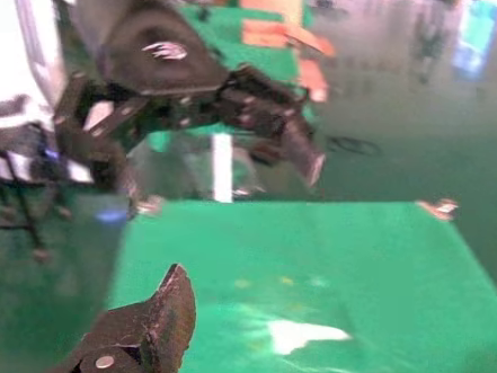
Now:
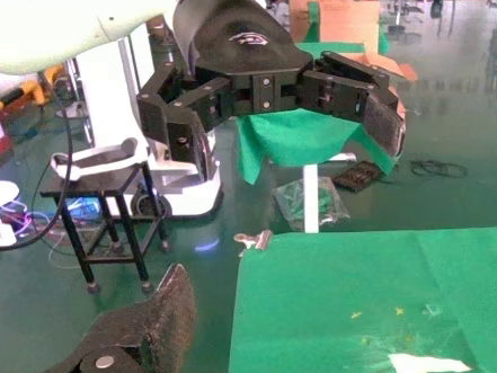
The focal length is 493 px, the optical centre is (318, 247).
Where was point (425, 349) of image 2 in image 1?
[305, 318]
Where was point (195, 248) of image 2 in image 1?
[100, 216]
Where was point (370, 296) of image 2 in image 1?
[258, 266]
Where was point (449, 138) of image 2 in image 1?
[368, 117]
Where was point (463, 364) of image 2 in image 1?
[342, 332]
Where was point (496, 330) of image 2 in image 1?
[377, 300]
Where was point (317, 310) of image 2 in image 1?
[202, 278]
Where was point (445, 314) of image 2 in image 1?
[330, 285]
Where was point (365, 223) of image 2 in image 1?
[280, 197]
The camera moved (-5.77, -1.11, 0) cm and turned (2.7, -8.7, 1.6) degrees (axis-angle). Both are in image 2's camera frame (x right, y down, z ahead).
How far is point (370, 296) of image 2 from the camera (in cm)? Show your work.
Match in image 1: (258, 266)
Lens distortion: small
Corrected for the turn = (258, 266) rotated by (-2.7, 8.7, -1.6) degrees = (334, 290)
Disparity in x = 334 - 370 = -36 px
Pixels from centre = 334 - 318 = 16 px
Depth = (focal length · move right - pixels from centre · move ahead) / disparity = (493 · (-5.77) - 16 · 0) / (-36) = (-2844.61 - 0) / (-36) = -2844.61 / (-36) = 79.0 cm
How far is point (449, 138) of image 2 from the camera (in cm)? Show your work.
Match in image 1: (368, 117)
Lens distortion: small
Corrected for the turn = (368, 117) rotated by (-2.7, 8.7, -1.6) degrees = (441, 136)
Disparity in x = 441 - 449 = -8 px, too small to triangulate
Depth ≈ 330.6 cm
